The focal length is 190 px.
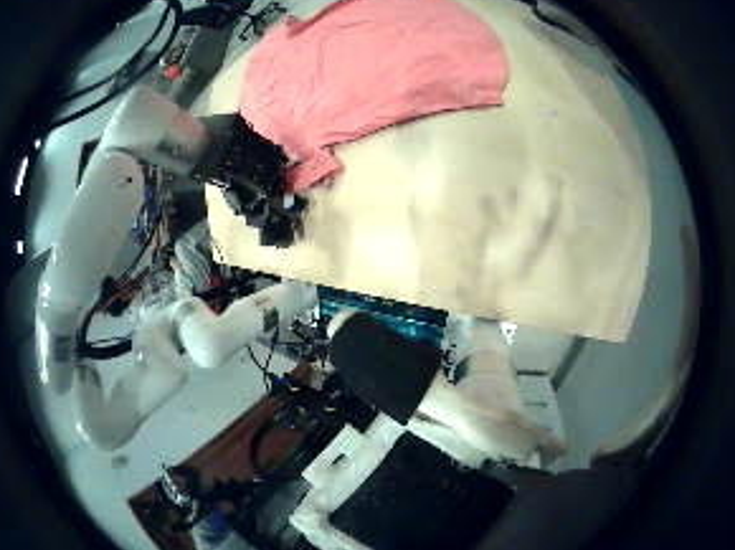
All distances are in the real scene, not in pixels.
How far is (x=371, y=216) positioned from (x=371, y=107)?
18.8 cm

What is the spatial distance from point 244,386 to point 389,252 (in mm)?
1825

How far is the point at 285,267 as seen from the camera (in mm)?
457

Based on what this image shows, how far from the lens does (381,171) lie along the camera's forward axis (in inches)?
11.85

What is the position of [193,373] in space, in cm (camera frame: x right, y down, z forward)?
(-166.7, 96.4, 125.2)

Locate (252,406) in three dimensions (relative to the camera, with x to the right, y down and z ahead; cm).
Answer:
(-91.1, 107.1, 116.7)

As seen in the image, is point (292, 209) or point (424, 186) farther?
point (292, 209)

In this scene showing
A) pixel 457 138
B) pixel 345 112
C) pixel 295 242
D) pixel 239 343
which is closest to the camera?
pixel 457 138

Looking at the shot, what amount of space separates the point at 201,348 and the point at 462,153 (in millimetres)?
522

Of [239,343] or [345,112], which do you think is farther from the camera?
[239,343]

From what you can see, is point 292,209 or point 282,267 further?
point 282,267

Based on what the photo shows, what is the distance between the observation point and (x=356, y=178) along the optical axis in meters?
0.32

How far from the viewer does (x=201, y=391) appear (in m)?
1.12

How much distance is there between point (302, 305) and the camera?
1.536ft

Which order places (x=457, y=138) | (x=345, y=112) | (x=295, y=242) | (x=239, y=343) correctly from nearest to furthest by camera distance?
(x=457, y=138)
(x=345, y=112)
(x=239, y=343)
(x=295, y=242)

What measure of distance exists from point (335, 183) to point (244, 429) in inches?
66.76

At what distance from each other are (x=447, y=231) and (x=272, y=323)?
15.38 inches

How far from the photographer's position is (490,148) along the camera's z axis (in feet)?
0.73

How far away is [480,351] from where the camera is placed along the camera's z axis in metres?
0.25

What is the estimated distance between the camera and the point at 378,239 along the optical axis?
33.9cm

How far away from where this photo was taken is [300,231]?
40.6 centimetres

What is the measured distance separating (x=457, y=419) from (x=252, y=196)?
1.371ft

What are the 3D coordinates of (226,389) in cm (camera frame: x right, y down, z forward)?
(-123.0, 101.9, 125.0)
